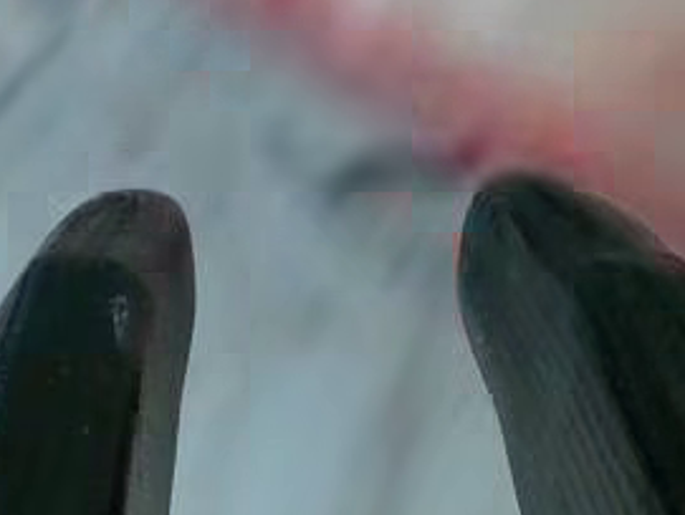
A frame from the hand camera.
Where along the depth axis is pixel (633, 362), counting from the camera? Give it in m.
0.069
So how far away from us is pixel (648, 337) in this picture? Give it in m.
0.070
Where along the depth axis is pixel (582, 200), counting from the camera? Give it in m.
0.095
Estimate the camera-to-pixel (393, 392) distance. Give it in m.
1.015
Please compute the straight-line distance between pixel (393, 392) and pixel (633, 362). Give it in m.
0.954
